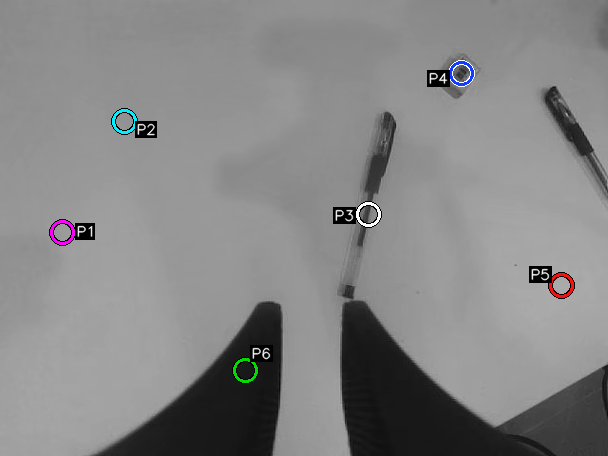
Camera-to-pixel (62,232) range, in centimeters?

That's 29.4 cm.

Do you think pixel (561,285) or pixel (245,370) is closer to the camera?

That would be pixel (245,370).

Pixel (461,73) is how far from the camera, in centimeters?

It's roughly 39.1 cm from the lens.

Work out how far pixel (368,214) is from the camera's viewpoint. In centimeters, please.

It's 35.2 cm away.

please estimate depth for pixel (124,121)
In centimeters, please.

31.9 cm or so.

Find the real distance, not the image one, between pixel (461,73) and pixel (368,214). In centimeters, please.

Just about 14.8 cm.

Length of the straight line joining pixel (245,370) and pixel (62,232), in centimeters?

Around 25.3 cm.

